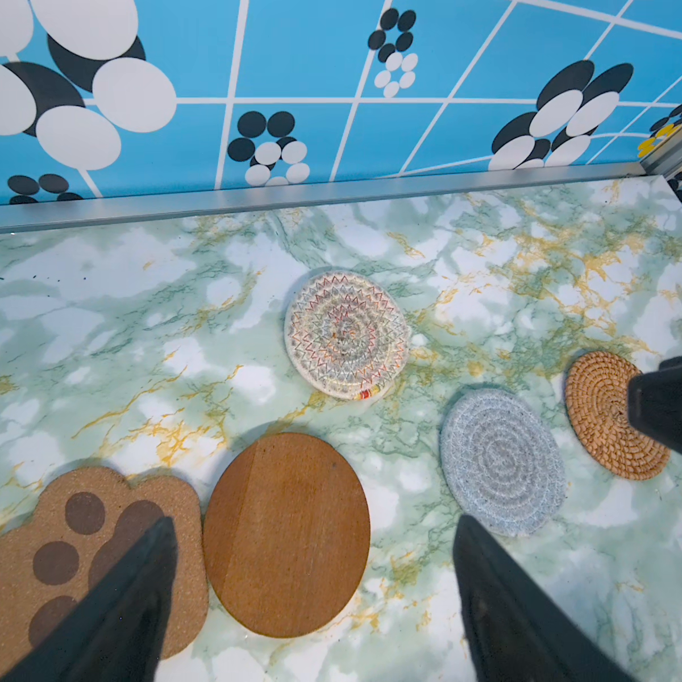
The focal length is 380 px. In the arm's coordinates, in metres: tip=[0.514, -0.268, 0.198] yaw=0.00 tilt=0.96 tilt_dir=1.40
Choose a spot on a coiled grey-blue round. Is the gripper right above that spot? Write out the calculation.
Coiled grey-blue round: at (500, 450)
Spot straight below the gripper: (244, 529)
Gap right in the picture ≈ 0.200 m
Gap up in the picture ≈ 0.051 m
Picture right, in the arm's axes = (cos(yaw), sin(yaw)) = (cos(0.00), sin(0.00)) = (1.000, 0.000)
Picture up, in the arm's axes = (-sin(yaw), cos(yaw)) = (0.000, 1.000)
Move = gap right × picture right + gap up × picture up = 0.200 × (1.000, 0.000) + 0.051 × (0.000, 1.000) = (0.200, 0.051) m
New position = tip + move = (0.514, -0.268) + (0.200, 0.051) = (0.714, -0.217) m
Distance to move = √(0.200² + 0.051²) = 0.206 m
Lined up (within 0.02 m)? 0.206 ≥ 0.02, so no
